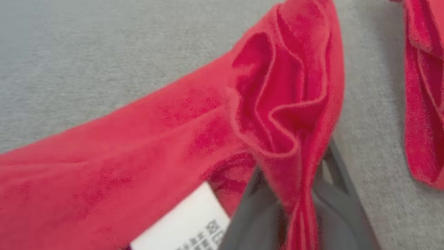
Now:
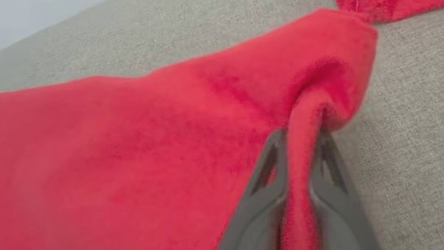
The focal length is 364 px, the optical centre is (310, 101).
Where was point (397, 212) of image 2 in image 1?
out of view
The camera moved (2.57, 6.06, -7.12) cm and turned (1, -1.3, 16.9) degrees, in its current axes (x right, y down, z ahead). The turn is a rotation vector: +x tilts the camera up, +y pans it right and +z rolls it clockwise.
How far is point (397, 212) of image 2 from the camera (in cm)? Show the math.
Same point in image 1: out of view, so can't triangulate
Depth by eye ≈ 13.8 cm
